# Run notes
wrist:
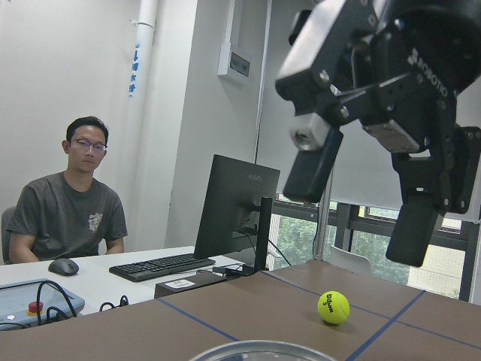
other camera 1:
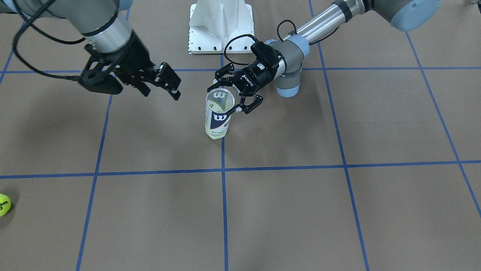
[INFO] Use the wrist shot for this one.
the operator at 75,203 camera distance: 159 cm
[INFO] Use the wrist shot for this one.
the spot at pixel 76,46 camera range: 229 cm
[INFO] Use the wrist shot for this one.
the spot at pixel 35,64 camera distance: 211 cm
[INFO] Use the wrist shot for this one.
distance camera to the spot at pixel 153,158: 247 cm
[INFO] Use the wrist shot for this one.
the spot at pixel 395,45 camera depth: 18 cm
